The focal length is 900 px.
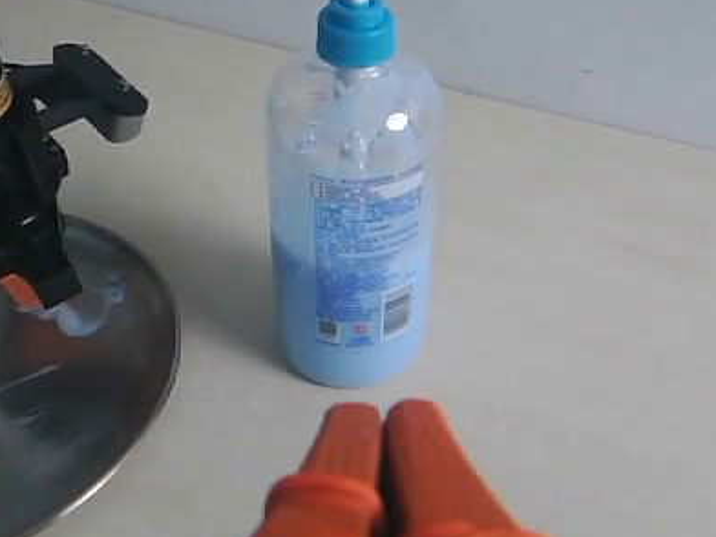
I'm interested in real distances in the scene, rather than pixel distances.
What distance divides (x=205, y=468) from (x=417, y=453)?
1.272ft

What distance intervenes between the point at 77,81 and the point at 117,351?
0.165m

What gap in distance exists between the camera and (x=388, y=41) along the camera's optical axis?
0.396 metres

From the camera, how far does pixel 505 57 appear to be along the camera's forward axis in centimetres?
70.3

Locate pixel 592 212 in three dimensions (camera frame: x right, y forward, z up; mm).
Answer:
(165, 628, 39)

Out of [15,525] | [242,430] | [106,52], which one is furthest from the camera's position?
[106,52]

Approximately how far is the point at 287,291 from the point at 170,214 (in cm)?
17.5

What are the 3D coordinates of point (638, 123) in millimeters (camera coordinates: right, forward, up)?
(218, 694, 113)

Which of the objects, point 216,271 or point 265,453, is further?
point 216,271

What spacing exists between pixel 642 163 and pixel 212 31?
1.282 feet

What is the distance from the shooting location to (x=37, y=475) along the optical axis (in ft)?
1.545

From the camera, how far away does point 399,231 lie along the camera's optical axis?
435 mm

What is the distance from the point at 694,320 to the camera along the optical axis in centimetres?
55.5

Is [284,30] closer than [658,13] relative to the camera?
No

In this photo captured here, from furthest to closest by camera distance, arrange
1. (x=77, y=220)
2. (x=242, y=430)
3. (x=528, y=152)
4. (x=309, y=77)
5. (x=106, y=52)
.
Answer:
(x=106, y=52) → (x=528, y=152) → (x=77, y=220) → (x=242, y=430) → (x=309, y=77)

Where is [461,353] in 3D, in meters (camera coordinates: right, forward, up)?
(0.061, 0.533, -0.050)

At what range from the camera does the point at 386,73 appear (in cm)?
40.4

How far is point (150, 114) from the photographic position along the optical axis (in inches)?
27.91

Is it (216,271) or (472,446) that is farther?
(216,271)

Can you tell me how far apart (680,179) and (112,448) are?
436 millimetres

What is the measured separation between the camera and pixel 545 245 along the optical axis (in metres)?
0.603

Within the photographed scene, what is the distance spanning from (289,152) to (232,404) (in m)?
0.161

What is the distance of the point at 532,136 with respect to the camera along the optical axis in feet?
2.278
